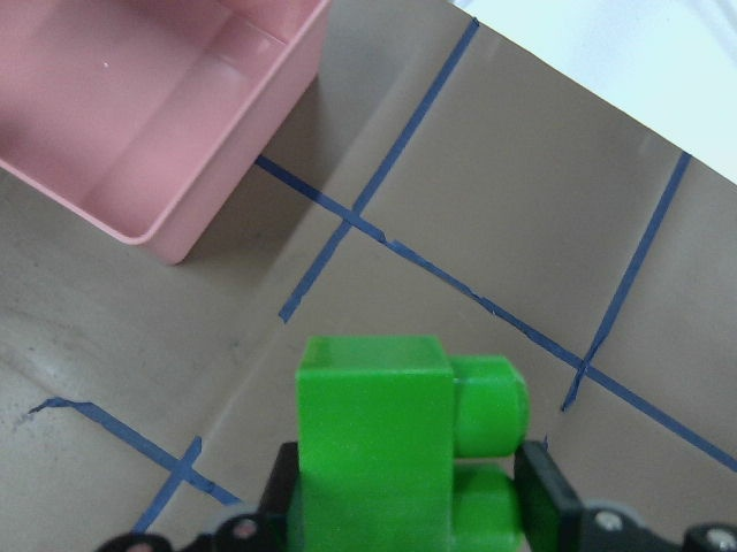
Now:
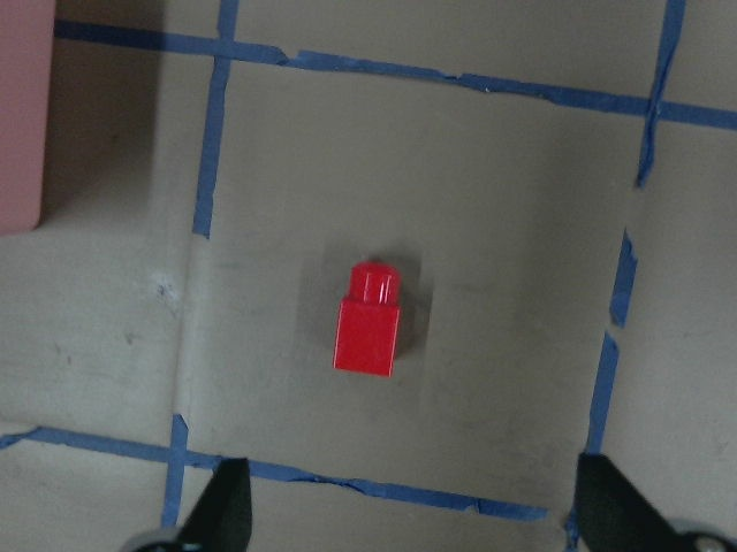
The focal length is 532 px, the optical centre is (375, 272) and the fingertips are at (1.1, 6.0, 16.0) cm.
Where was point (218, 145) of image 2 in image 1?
[320, 269]
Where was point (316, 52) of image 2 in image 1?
[404, 245]
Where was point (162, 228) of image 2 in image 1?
[259, 303]
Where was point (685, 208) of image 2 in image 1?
[586, 437]
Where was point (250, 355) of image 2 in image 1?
[272, 415]
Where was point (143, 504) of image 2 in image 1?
[133, 500]
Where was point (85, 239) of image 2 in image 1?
[204, 287]
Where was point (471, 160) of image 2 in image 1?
[469, 349]
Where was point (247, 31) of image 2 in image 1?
[369, 214]
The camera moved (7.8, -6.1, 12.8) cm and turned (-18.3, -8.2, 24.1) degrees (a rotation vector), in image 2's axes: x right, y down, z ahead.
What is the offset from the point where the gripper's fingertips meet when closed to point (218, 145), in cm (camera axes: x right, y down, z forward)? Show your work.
Same point in image 1: (320, 269)
Lens distortion: small
Corrected for the turn = (320, 269) rotated by (18.3, 8.2, -24.1) degrees = (361, 106)
Parallax in x = 361 − 218 = 143 px
Pixels from centre = 361 − 375 = -14 px
Depth = (focal length × move right − pixels from centre × move ahead) ÷ parallax = (532 × 7.8 − (-14) × 12.8) ÷ 143 = (4149.6 − (-179.2)) ÷ 143 = 4328.8 ÷ 143 = 30.3 cm
Right of the camera = (x − centre x) × depth ÷ focal length = (218 − 375) × 30.3 ÷ 532 = -8.9 cm
Down from the camera = (y − centre y) × depth ÷ focal length = (145 − 272) × 30.3 ÷ 532 = -7.2 cm
Offset = (right, down, depth) − fingertips = (-8.9, -7.2, 30.3) − (1.1, 6.0, 16.0) = (-10.0, -13.2, 14.3) cm
Would closing now pinch that exact spot? no
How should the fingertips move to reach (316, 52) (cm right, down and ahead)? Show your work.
Same point in image 1: (404, 245)
Lens distortion: small
Corrected for the turn = (404, 245) rotated by (18.3, 8.2, -24.1) degrees = (432, 41)
Parallax in x = 432 − 316 = 116 px
Pixels from centre = 432 − 375 = 57 px
Depth = (focal length × move right − pixels from centre × move ahead) ÷ parallax = (532 × 7.8 − 57 × 12.8) ÷ 116 = (4149.6 − 729.6) ÷ 116 = 3420 ÷ 116 = 29.5 cm
Right of the camera = (x − centre x) × depth ÷ focal length = (316 − 375) × 29.5 ÷ 532 = -3.3 cm
Down from the camera = (y − centre y) × depth ÷ focal length = (52 − 272) × 29.5 ÷ 532 = -12.2 cm
Offset = (right, down, depth) − fingertips = (-3.3, -12.2, 29.5) − (1.1, 6.0, 16.0) = (-4.4, -18.2, 13.5) cm
Would closing now pinch that exact spot? no
